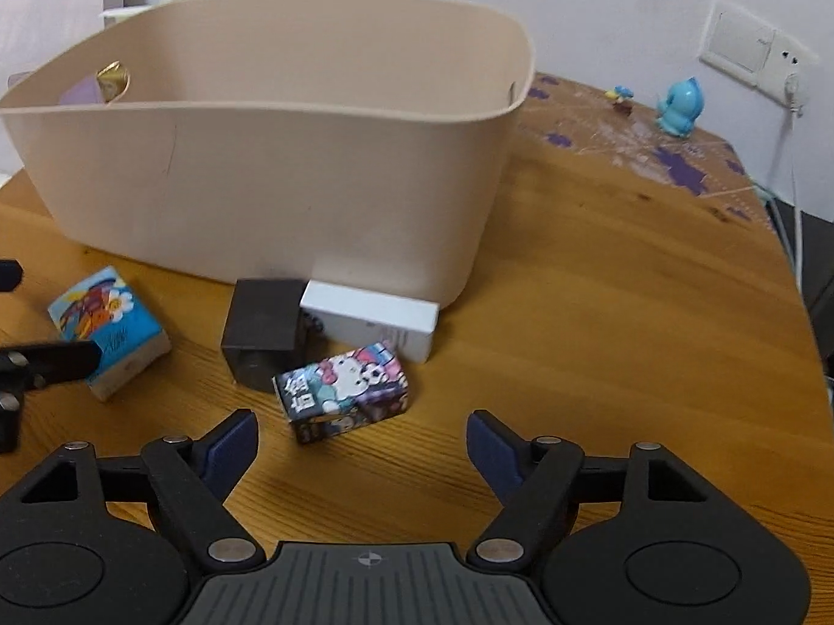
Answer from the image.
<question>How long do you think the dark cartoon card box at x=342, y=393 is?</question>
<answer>5.1 cm.</answer>
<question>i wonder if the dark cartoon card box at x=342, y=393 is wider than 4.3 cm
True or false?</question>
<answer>False.</answer>
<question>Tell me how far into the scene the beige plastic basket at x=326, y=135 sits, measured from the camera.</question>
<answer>14.0 cm.</answer>
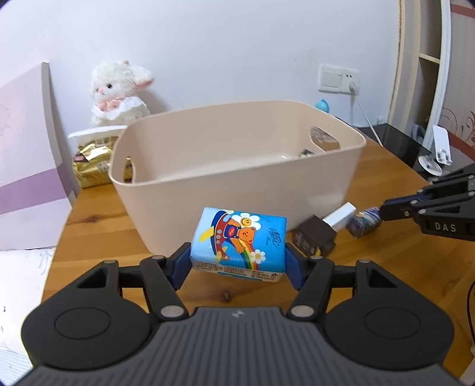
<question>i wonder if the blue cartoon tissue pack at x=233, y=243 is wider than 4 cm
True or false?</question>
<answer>True.</answer>
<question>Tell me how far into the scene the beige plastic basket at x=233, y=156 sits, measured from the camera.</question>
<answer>39.9 cm.</answer>
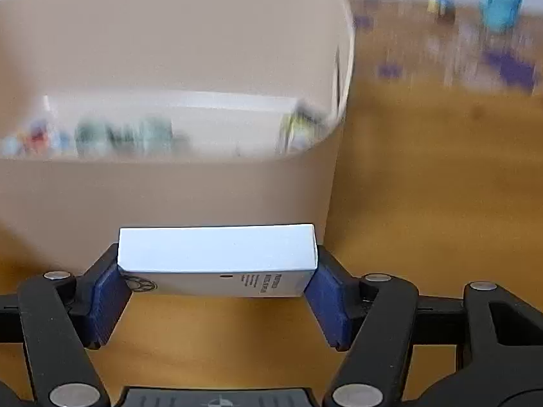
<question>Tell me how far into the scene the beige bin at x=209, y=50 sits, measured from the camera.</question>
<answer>37.5 cm.</answer>
